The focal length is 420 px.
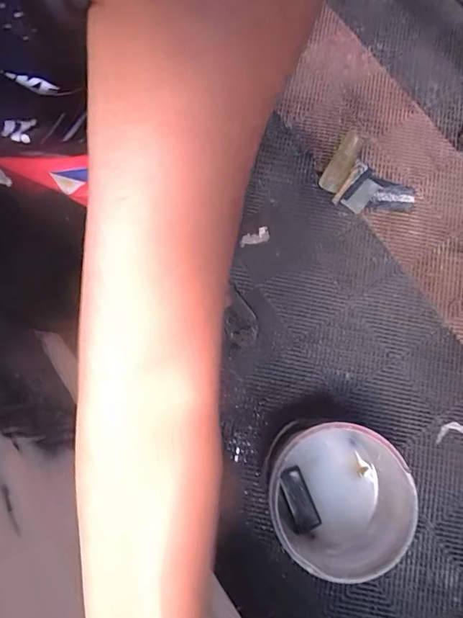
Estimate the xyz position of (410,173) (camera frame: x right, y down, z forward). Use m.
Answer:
(0.557, -0.421, 1.313)

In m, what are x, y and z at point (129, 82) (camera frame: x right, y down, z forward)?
(-0.040, -0.088, 0.164)

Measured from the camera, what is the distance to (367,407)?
3.923ft

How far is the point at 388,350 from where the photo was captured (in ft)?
4.05

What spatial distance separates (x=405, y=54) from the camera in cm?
132.2

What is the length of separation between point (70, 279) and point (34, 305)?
8.5 cm

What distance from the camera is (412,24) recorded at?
51.60 inches

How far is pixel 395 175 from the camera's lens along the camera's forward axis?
1321mm

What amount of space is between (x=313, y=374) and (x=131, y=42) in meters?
1.13

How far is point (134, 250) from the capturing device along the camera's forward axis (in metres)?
0.19

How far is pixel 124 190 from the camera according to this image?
18.3cm

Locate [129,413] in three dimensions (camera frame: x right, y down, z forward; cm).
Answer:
(-5.6, 5.8, 23.3)

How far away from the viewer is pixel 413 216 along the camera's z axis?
1.31 metres

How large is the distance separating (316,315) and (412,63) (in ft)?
2.79

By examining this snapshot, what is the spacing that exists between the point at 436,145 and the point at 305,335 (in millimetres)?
731

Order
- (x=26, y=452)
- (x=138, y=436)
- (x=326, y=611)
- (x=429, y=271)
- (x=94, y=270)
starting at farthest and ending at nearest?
(x=429, y=271) > (x=326, y=611) > (x=26, y=452) > (x=138, y=436) > (x=94, y=270)

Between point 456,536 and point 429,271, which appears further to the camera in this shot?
point 429,271

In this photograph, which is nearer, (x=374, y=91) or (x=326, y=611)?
(x=326, y=611)

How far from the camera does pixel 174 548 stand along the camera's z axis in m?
0.22

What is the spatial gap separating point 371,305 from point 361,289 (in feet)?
0.18

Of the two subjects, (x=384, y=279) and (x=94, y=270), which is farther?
(x=384, y=279)

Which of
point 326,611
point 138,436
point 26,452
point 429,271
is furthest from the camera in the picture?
point 429,271

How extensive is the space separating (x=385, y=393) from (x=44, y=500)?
39.29 inches
